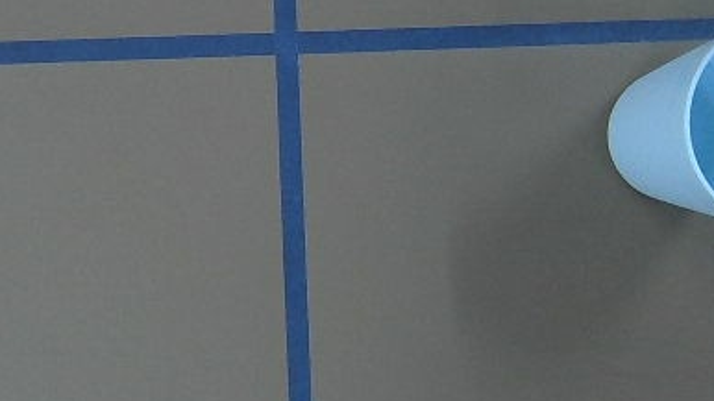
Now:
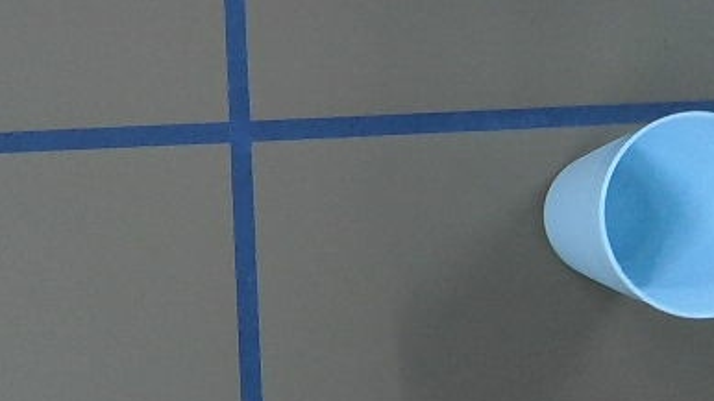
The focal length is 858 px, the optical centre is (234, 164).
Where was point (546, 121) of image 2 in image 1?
[611, 34]
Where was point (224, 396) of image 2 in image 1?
[268, 321]
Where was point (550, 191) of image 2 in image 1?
[615, 107]
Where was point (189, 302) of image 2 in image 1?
[231, 222]
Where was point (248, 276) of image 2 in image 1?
[294, 195]
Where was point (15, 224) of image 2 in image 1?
[47, 139]
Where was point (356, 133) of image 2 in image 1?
[409, 46]
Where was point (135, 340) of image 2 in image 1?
[175, 262]
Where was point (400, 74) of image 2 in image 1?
out of view
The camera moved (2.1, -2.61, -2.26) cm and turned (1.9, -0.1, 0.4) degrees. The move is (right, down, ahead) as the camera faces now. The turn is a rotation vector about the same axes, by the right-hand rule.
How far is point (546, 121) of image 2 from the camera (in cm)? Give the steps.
Same point in image 1: (611, 34)
Lens distortion: small
Corrected for the turn = (611, 34) rotated by (-1.9, 0.1, -0.4) degrees = (610, 60)
Shift in x = 610 - 546 = 64 px
Pixels from centre = 610 - 234 = 376 px
Depth = (focal length · move right - pixels from centre · move ahead) / shift = (858 · 2.1 - 376 · (-2.26)) / 64 = (1801.8 - (-849.76)) / 64 = 2651.56 / 64 = 41.4 cm
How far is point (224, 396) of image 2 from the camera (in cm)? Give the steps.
Same point in image 1: (268, 321)
Lens distortion: small
Corrected for the turn = (268, 321) rotated by (-1.9, 0.1, -0.4) degrees = (271, 350)
Shift in x = 271 - 224 = 47 px
Pixels from centre = 271 - 234 = 37 px
Depth = (focal length · move right - pixels from centre · move ahead) / shift = (858 · 2.1 - 37 · (-2.26)) / 47 = (1801.8 - (-83.62)) / 47 = 1885.42 / 47 = 40.1 cm
